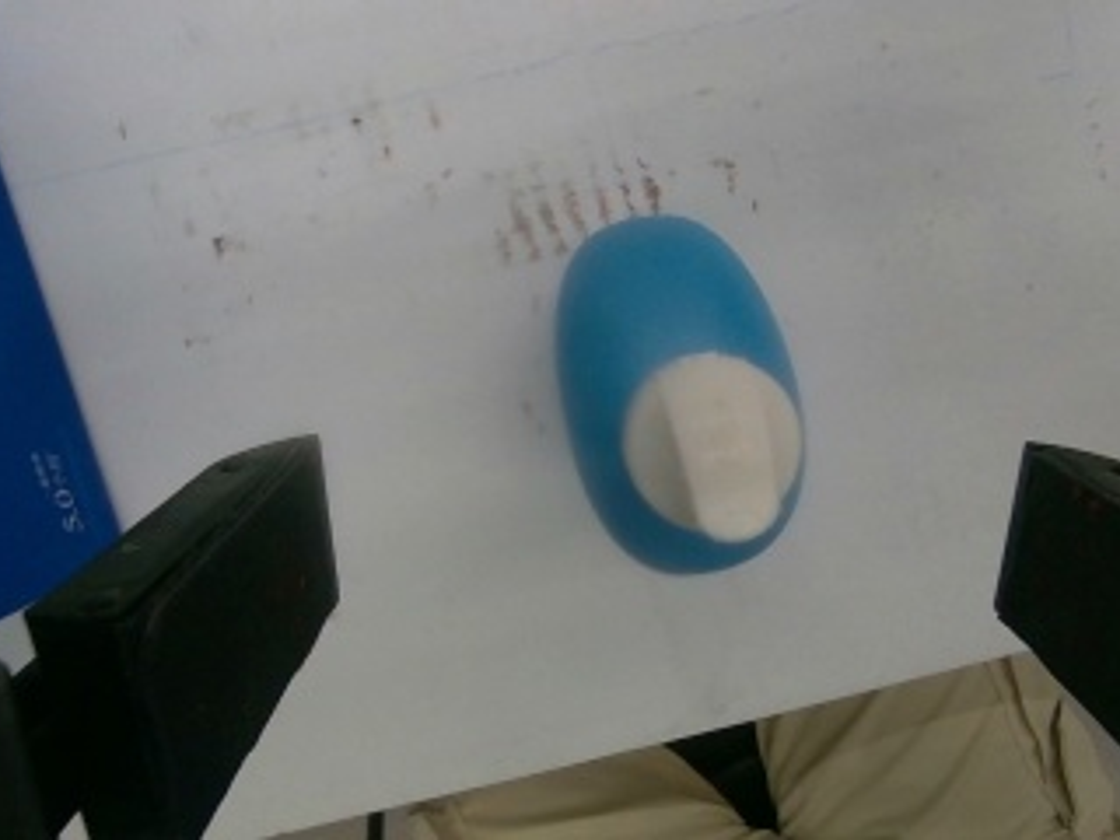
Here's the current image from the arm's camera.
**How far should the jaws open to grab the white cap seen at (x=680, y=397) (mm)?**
32 mm.

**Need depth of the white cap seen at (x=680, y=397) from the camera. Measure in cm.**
13.7 cm.

